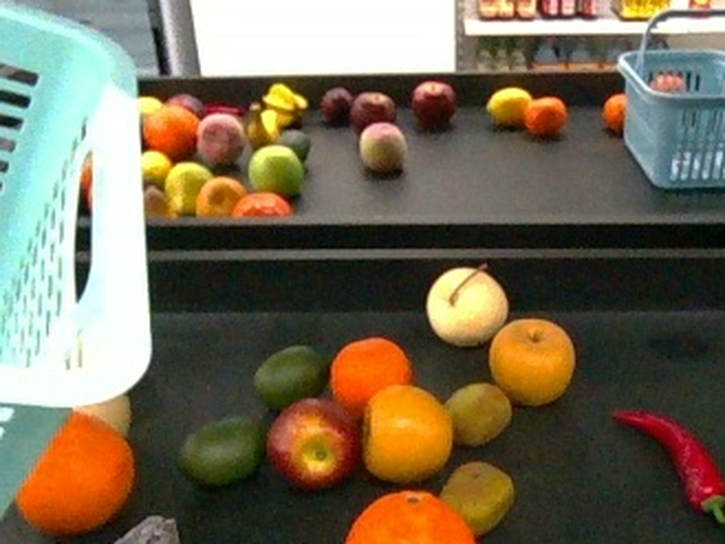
distance camera to the red chilli at (701, 474) = 0.71 meters
point (20, 421) z-depth = 0.40 meters
viewer distance to point (98, 64) = 0.52 meters
point (631, 135) to the red chilli at (701, 474) straight line = 0.95 meters
point (49, 42) distance from viewpoint = 0.52 meters
